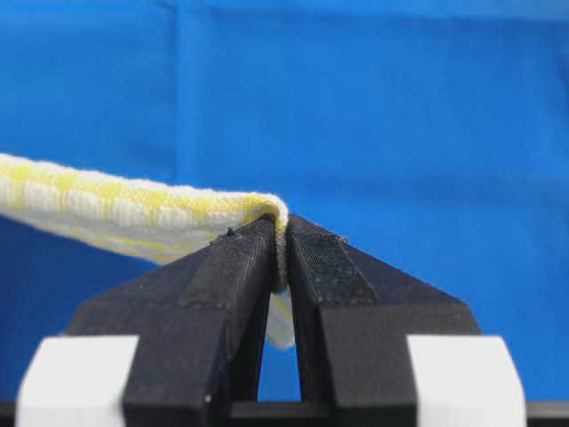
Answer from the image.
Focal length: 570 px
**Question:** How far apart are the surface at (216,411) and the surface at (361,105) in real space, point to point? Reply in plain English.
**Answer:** Straight line: 0.300 m.

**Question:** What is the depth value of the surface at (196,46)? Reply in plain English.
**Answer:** I'd estimate 0.356 m.

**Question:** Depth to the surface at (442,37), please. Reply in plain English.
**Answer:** Roughly 0.391 m from the viewpoint.

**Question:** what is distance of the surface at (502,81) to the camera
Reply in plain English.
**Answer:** Its depth is about 0.384 m.

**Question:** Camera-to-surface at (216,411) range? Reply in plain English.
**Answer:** Maybe 0.081 m.

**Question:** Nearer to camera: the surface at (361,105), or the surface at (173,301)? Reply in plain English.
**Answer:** Pretty sure it's the surface at (173,301).

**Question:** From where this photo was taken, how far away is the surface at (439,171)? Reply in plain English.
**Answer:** Roughly 0.347 m.

